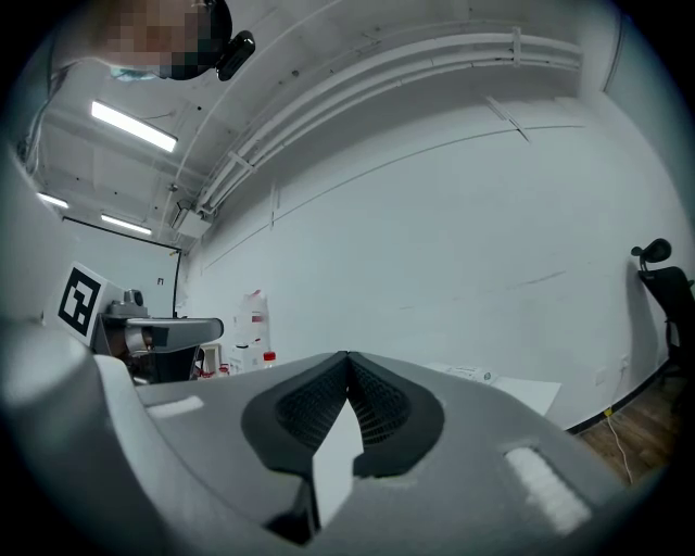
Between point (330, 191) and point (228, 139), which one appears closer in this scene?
point (330, 191)

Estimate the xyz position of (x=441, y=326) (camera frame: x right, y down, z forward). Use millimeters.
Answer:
(490, 274, 772)

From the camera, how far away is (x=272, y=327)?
1.380 metres

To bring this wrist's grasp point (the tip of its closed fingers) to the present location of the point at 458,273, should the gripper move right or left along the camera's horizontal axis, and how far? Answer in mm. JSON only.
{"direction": "right", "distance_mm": 593}

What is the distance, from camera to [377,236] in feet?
3.406

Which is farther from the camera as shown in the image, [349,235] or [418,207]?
[349,235]

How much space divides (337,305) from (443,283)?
67.2 cm

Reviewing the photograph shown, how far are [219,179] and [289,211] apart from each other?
1072 millimetres

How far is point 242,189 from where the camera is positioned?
2318 mm

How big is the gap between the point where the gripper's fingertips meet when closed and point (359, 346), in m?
0.953

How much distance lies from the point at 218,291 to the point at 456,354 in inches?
114.14

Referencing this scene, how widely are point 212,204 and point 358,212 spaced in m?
2.255

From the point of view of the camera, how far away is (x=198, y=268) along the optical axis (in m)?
2.908

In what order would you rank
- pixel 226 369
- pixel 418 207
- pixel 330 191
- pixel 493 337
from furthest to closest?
pixel 226 369 → pixel 330 191 → pixel 418 207 → pixel 493 337

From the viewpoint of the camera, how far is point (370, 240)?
1.054 metres

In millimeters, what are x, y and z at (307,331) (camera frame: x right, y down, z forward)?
(-303, 433, 1177)

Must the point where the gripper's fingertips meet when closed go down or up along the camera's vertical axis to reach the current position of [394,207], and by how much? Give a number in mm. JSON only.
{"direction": "up", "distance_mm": 488}

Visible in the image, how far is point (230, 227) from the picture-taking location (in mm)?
2239

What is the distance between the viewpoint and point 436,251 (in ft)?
2.782

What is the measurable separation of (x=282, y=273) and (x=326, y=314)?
59.8 cm

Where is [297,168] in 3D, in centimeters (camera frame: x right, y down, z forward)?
(-58.2, -120.3, 163.6)

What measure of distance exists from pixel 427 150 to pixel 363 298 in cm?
115.2

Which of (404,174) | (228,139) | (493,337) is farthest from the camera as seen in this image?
(228,139)

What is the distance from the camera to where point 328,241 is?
1.221 meters

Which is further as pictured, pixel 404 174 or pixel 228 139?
pixel 228 139

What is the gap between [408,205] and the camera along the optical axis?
3.161 ft

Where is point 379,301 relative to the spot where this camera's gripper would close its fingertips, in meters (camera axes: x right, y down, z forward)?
(0.195, 0.109, 0.856)
